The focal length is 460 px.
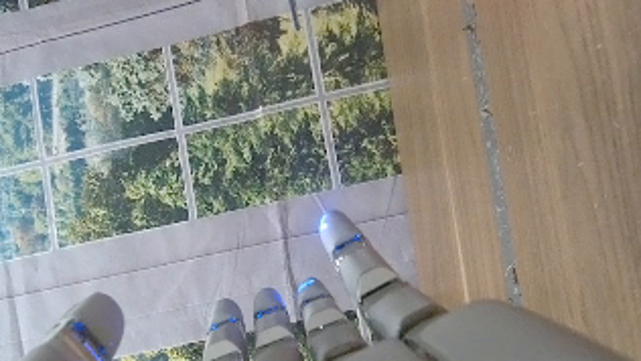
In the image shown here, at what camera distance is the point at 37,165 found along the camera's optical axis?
0.598m

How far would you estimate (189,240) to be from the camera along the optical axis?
1.924ft

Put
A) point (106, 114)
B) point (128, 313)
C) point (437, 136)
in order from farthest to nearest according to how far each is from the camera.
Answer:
point (106, 114)
point (128, 313)
point (437, 136)

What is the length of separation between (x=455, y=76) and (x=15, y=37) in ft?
1.981

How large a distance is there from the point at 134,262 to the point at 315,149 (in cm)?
27.9

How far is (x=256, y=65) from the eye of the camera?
644mm

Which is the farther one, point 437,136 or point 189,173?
point 189,173

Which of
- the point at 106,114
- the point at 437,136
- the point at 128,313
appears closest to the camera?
the point at 437,136

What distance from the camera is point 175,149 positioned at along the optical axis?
61.4cm

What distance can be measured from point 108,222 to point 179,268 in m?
0.116

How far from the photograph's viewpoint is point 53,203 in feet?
1.924

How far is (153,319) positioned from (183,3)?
0.404 metres

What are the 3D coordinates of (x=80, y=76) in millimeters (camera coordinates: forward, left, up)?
(630, 341, 134)

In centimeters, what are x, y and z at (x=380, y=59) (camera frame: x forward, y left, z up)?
(65.2, -7.3, 14.1)

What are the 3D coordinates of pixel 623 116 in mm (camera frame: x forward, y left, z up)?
(228, -131, 23)

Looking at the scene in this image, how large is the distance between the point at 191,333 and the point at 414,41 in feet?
1.339

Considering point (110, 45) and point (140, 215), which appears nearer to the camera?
point (140, 215)

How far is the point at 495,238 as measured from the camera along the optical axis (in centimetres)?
36.4

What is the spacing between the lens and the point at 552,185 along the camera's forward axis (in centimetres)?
28.6

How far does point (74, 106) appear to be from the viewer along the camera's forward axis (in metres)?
0.620

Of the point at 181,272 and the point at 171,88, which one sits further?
the point at 171,88

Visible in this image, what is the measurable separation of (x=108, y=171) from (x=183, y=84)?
15.1cm

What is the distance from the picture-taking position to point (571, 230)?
0.271 m
